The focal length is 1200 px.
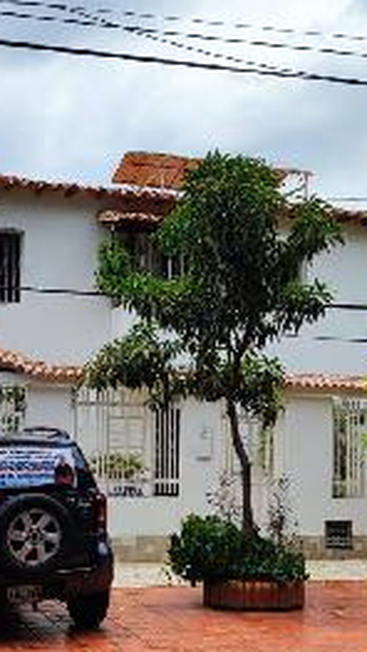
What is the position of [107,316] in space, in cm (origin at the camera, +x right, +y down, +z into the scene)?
(-168, -21, 2674)

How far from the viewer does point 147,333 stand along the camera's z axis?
12994mm

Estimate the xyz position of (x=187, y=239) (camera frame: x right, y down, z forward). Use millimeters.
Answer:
(39, -918, 12899)

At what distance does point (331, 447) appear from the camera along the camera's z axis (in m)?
18.7

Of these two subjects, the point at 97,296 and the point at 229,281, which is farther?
the point at 97,296

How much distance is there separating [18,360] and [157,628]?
680 cm

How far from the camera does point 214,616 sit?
12.2 meters

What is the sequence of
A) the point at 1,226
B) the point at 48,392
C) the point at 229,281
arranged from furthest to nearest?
1. the point at 1,226
2. the point at 48,392
3. the point at 229,281

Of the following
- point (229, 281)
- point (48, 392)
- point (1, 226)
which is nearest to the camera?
point (229, 281)

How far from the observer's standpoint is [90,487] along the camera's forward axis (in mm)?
10570

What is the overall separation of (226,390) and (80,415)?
498cm

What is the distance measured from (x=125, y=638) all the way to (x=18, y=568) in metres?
1.34

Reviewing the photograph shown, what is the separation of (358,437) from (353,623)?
24.0ft

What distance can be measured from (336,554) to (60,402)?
4951 mm

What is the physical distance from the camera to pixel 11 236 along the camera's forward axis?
1030 inches

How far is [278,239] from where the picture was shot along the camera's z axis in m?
13.1

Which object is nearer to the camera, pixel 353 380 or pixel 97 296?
pixel 353 380

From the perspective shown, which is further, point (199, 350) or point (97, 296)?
point (97, 296)

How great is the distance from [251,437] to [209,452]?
800mm

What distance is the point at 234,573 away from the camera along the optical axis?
1269 centimetres

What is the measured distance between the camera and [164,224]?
43.2 ft

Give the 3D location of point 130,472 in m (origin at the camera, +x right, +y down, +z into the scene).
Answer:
(-0.80, 2.20, 17.90)

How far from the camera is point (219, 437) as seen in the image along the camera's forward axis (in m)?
18.4
